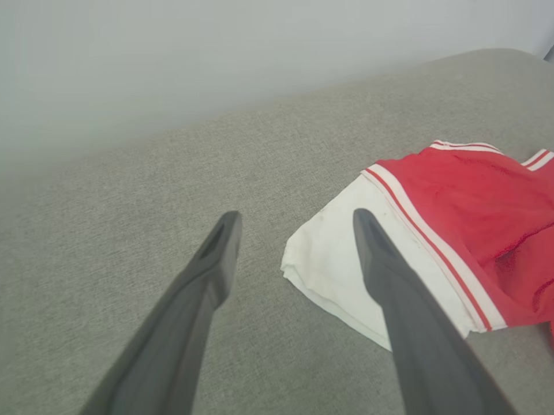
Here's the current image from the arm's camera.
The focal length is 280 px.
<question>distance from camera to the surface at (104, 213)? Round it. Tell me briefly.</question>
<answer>The surface at (104, 213) has a depth from the camera of 26 cm.</answer>
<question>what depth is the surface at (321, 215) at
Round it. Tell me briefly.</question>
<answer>The distance from the camera to the surface at (321, 215) is 24 cm.</answer>
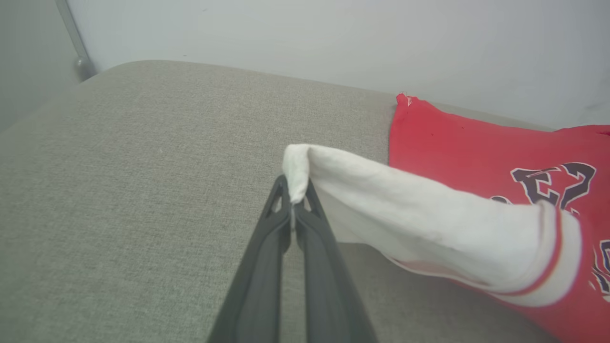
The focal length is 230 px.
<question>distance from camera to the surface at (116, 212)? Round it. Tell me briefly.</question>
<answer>The surface at (116, 212) has a depth from the camera of 18 cm.</answer>
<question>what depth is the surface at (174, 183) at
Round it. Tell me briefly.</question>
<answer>The distance from the camera to the surface at (174, 183) is 20 cm.</answer>
